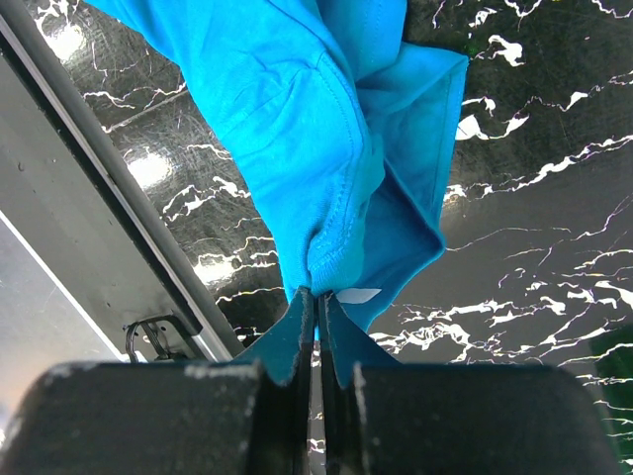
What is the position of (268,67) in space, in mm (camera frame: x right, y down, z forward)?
(-27, -91, 202)

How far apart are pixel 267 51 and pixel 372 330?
0.24m

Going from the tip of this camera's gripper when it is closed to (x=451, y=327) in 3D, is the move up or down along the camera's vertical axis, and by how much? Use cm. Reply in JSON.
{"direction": "down", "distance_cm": 5.3}

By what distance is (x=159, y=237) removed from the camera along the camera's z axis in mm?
352

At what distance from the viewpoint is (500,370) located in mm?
34

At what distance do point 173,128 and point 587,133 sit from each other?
279 mm

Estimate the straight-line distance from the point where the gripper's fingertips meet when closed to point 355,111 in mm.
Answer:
88

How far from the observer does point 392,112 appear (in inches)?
9.12

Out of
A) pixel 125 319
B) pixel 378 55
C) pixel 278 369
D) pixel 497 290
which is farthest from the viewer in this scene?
pixel 125 319

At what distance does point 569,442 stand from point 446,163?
0.24 m

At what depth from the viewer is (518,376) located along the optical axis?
33 millimetres

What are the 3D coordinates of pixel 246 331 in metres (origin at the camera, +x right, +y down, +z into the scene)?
(-0.074, 0.089, 0.387)

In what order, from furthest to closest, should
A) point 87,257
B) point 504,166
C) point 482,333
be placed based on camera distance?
point 87,257, point 482,333, point 504,166

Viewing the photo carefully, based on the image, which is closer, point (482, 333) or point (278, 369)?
point (278, 369)

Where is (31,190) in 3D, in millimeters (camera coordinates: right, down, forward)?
(-265, -47, 351)

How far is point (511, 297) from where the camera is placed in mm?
300

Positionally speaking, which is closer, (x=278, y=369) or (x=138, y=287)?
(x=278, y=369)

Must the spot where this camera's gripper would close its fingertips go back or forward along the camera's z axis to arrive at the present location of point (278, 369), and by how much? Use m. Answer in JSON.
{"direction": "back", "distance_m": 0.076}

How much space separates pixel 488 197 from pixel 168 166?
24.2cm

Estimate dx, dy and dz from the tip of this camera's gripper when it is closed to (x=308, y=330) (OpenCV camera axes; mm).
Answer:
(-1, 3, -49)

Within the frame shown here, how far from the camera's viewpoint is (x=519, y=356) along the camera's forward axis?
328 millimetres

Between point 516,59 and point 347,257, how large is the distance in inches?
6.60

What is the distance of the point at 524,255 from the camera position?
0.28 metres

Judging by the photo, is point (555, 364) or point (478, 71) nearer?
point (478, 71)

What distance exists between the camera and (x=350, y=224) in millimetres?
148

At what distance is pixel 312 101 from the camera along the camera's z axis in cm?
19.2

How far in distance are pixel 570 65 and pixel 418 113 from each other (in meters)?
0.09
